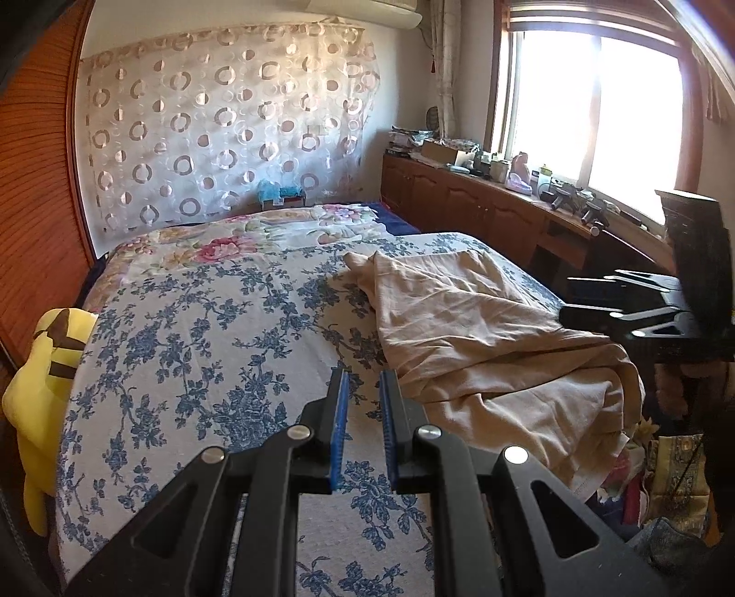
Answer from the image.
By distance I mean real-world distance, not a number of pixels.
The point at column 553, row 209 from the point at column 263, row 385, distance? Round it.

Approximately 145 centimeters.

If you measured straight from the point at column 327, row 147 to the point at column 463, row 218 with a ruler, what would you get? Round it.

Approximately 113 centimeters.

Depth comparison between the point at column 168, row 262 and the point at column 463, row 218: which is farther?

The point at column 463, row 218.

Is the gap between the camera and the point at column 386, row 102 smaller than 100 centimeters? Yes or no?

No.

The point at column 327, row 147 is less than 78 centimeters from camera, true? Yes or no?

No.

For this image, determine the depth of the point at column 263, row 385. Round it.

Approximately 23 centimeters.

